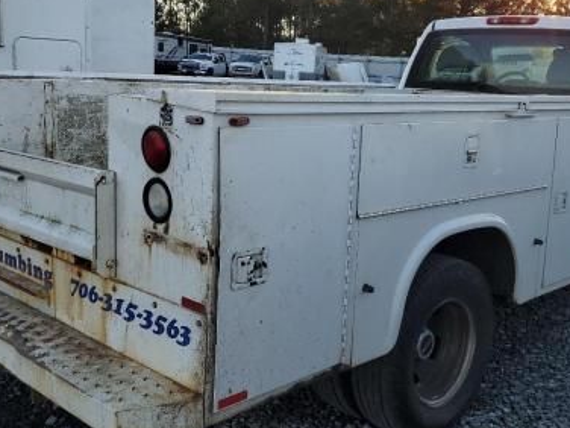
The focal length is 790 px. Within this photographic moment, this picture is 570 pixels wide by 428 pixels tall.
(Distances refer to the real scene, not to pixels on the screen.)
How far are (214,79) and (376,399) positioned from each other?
7.10 feet

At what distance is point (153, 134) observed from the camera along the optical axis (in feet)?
8.10

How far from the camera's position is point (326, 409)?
3.76 metres

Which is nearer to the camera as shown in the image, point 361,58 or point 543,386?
point 543,386

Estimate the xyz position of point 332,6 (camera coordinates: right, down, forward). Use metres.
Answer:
(3.71, -15.98, 60.71)

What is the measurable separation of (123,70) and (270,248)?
5.08 metres

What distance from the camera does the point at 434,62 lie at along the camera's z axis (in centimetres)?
609

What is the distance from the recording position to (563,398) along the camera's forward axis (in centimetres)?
405

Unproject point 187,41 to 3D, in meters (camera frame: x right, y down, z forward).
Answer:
(-5.60, -9.89, 45.57)

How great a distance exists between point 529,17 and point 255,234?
4066mm

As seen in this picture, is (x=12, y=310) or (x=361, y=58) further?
(x=361, y=58)

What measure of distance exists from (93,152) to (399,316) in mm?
1383

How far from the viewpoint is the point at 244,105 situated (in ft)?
7.65

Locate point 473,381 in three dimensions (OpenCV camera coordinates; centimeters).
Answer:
(90, 80, 371)

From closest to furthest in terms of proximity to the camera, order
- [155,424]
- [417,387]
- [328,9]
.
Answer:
1. [155,424]
2. [417,387]
3. [328,9]

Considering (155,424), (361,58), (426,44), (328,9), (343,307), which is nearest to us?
(155,424)

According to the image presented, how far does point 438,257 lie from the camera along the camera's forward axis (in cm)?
343

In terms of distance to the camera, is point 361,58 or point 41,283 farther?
point 361,58

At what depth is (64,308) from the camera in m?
2.96

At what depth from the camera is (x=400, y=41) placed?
55591 mm

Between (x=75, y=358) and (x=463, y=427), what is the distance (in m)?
1.91

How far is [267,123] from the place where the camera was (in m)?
2.42

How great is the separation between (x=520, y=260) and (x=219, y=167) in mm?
2038
